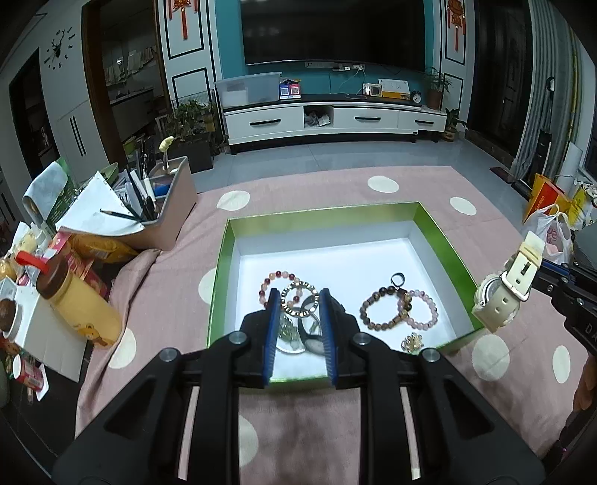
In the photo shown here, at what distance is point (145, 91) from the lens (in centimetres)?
237.5

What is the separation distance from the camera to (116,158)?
1.823 metres

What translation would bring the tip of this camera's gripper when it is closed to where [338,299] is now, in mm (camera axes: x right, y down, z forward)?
(51, 44, 148)

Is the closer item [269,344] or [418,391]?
[418,391]

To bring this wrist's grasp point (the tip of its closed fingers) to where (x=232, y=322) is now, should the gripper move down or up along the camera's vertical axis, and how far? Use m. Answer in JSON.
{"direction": "down", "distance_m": 0.067}

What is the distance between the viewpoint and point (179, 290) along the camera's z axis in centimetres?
29.6

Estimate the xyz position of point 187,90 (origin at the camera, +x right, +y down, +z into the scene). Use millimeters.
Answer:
(-948, -1246, 1493)

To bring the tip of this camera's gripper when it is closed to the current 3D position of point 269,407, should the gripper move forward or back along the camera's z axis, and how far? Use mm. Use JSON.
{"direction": "forward", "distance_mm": 54}

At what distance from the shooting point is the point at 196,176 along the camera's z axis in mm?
1529

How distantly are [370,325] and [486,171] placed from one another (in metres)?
2.210

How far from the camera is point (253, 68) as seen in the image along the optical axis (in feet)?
4.952

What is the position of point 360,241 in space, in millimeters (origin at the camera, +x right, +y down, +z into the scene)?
(95, 7, 342)

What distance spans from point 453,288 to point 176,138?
1977mm

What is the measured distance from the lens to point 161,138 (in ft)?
8.368

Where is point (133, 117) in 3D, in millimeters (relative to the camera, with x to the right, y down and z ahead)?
(-2241, -1616, 2197)

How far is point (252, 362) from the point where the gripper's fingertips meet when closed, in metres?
0.063

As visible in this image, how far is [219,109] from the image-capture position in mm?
1549

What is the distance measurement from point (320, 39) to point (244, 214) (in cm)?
185.8

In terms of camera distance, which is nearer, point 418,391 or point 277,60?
point 418,391

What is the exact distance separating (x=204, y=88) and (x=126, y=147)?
1.531m

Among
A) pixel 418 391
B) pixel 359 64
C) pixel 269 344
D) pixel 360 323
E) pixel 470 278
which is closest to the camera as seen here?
pixel 418 391

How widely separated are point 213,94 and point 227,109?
33.7 centimetres

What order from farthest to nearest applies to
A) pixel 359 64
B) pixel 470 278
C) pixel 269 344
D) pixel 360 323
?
pixel 359 64, pixel 360 323, pixel 470 278, pixel 269 344

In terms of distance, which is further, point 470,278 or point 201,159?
point 201,159

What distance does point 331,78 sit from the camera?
1.656 metres

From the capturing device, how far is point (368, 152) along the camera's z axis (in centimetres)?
168.1

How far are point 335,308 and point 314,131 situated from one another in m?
1.823
